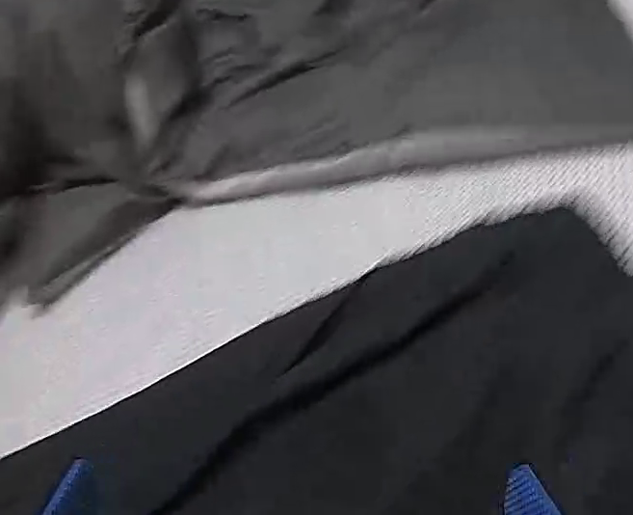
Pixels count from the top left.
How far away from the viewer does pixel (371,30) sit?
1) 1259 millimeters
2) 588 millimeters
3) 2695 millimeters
2) 588 millimeters
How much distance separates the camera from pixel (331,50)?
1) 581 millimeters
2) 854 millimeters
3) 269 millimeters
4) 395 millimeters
1) 581 millimeters
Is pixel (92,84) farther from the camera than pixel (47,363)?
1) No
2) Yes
2) Yes
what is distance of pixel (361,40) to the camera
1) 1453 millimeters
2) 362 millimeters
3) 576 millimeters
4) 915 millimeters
3) 576 millimeters
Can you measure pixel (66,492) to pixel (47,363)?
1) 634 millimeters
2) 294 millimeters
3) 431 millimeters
3) 431 millimeters
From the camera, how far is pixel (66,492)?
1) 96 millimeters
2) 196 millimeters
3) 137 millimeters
1) 96 millimeters
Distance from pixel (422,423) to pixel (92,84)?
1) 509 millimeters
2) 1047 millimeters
1) 509 millimeters
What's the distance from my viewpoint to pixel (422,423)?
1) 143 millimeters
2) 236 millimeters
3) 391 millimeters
2) 236 millimeters
